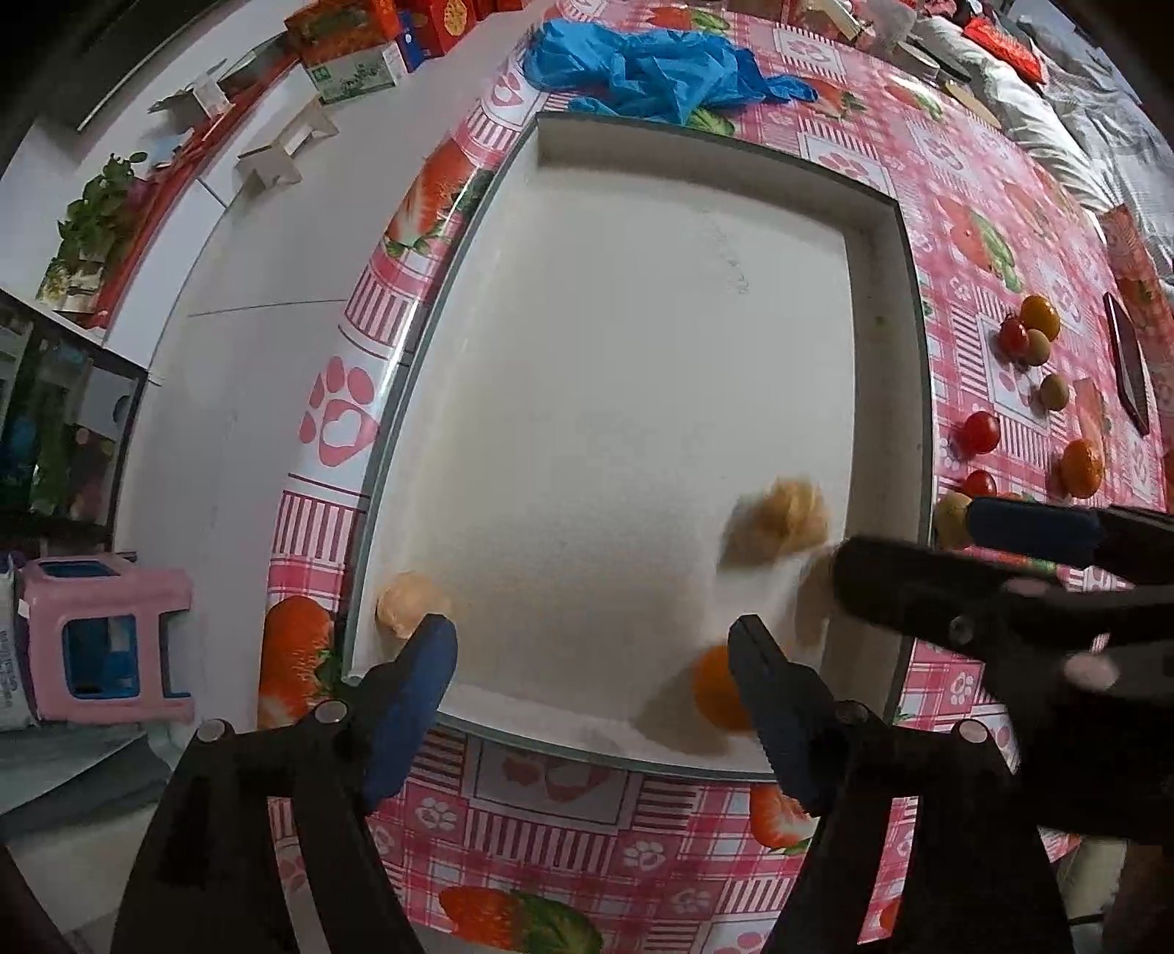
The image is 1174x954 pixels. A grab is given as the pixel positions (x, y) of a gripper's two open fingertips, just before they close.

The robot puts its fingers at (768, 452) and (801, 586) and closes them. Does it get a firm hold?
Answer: Yes

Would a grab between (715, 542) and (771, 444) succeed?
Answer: No

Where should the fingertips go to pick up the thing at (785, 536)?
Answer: [[770, 462], [797, 577]]

